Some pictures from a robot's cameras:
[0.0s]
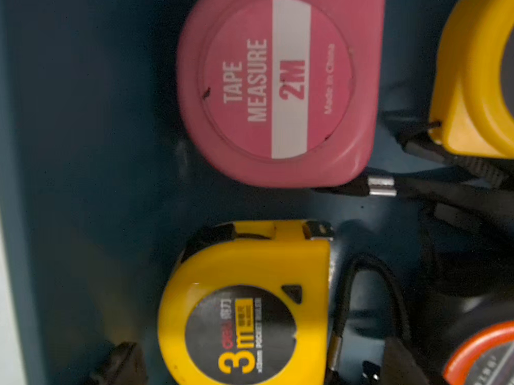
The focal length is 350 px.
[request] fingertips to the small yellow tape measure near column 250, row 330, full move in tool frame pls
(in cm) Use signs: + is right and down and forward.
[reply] 0.0, -0.1, 0.6
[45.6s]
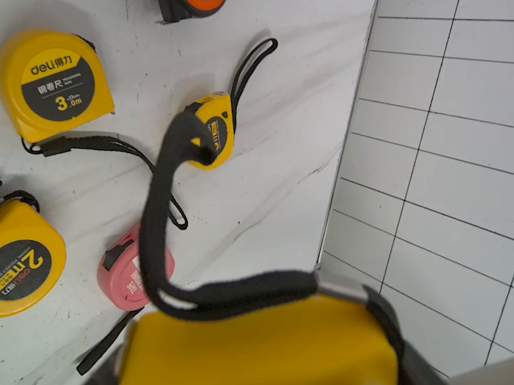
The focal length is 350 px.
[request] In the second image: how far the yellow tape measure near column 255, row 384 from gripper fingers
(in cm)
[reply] 2.7
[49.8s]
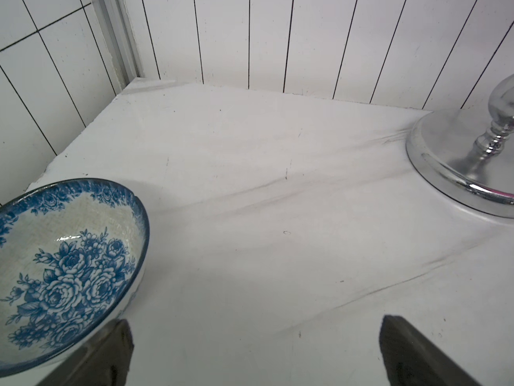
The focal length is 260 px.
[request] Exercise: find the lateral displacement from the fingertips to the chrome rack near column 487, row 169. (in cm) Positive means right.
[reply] 23.4
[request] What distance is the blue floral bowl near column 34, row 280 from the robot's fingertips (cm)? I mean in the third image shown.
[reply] 18.1
